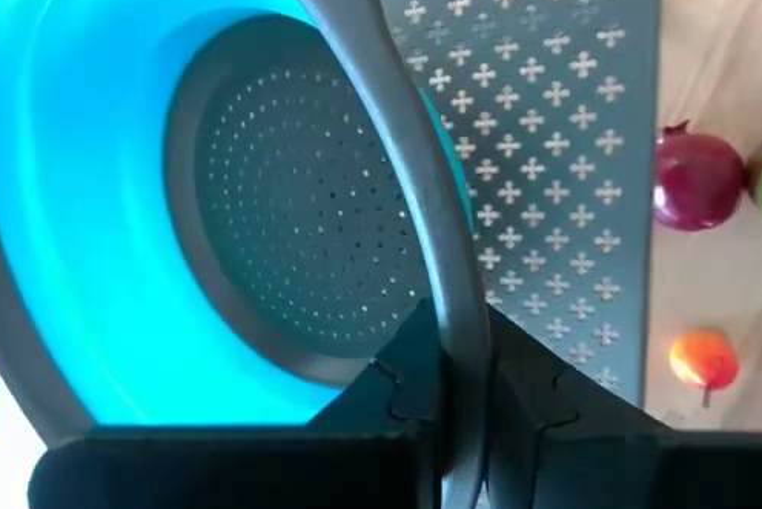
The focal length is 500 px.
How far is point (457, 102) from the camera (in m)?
0.175
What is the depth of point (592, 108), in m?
0.156
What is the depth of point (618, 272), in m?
0.164
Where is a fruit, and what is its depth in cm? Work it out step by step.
Pixel: (699, 179)
Endpoints: (696, 229), (702, 134)
Apparent size = √((702 − 696)² + (229 − 134)²) = 95 px
Actual size ≈ 4.5 cm
Distance = focal length × actual size / apparent size = 500 × 4.5 / 95 = 23.7 cm
